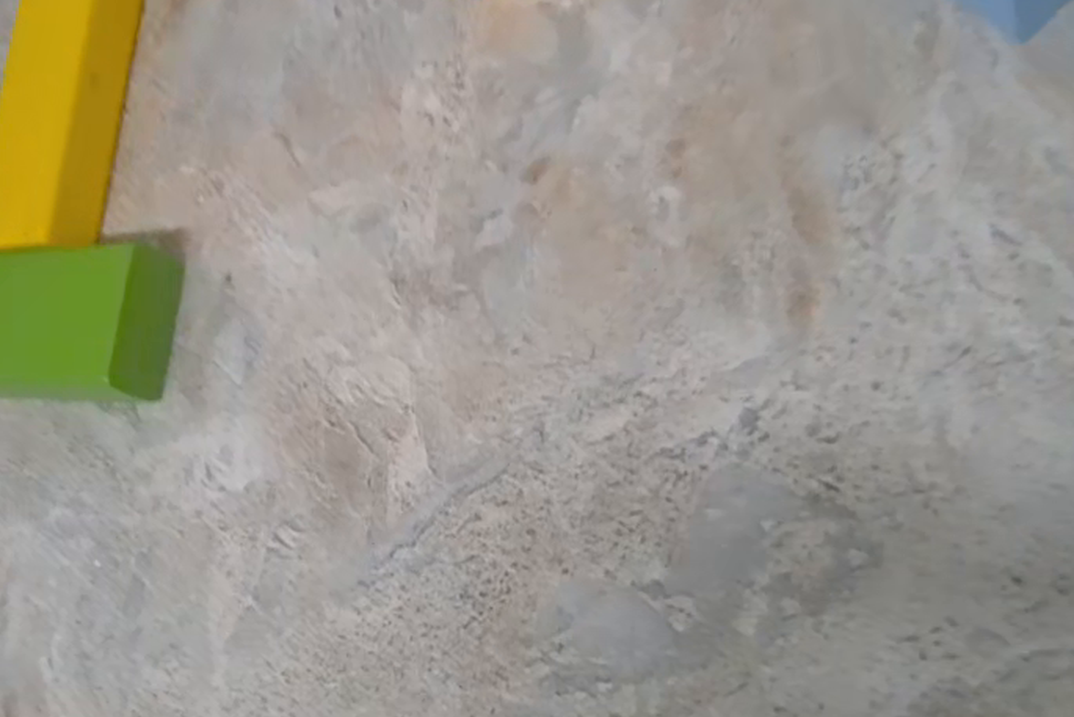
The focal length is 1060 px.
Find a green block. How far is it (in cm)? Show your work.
Position in the image: (60, 319)
Endpoints: (61, 248), (61, 399)
Span in pixels = 399 − 248 = 151 px
Real span ≈ 3.2 cm
Depth = focal length × real span / span in pixels = 1060 × 3.2 / 151 = 22.5 cm
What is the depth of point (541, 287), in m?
0.185
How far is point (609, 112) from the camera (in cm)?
18.5
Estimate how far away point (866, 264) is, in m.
0.156
